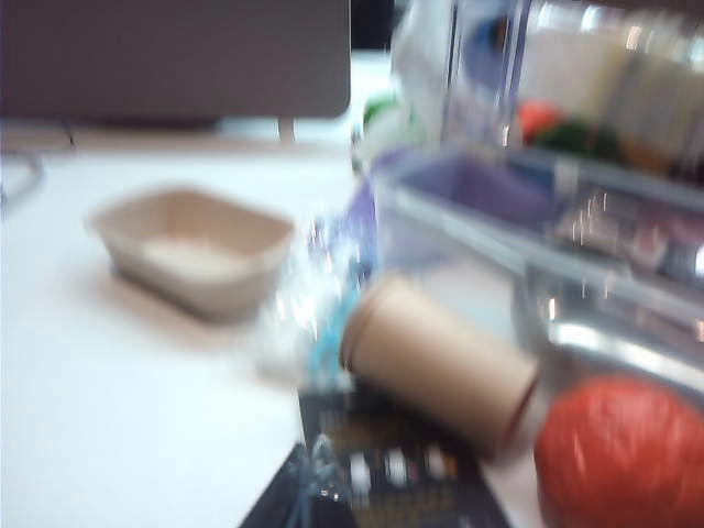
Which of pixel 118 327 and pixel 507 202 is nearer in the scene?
pixel 118 327

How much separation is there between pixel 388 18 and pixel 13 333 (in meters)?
3.228

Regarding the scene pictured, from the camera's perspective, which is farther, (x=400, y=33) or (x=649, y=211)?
(x=400, y=33)

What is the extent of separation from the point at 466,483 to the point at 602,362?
0.319ft

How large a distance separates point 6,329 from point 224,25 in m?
0.502

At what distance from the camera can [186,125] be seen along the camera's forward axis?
82.2 cm

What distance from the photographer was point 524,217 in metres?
0.426

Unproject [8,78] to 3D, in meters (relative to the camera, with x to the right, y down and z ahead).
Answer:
(-0.541, -0.286, 0.763)

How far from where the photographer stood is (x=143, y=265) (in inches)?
15.50

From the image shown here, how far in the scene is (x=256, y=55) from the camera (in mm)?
715

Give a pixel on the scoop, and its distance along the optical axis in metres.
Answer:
(615,342), 0.262 metres

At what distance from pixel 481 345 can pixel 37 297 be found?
0.363 metres

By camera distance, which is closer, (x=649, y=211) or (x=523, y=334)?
(x=523, y=334)

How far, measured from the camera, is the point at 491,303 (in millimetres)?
318

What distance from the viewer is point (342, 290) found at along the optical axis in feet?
1.198

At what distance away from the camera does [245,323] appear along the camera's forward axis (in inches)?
15.13

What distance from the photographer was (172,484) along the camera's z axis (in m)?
0.267

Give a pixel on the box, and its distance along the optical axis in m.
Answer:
[462, 226], 0.301 m

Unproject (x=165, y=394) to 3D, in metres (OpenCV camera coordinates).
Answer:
(-0.126, 0.083, 0.322)
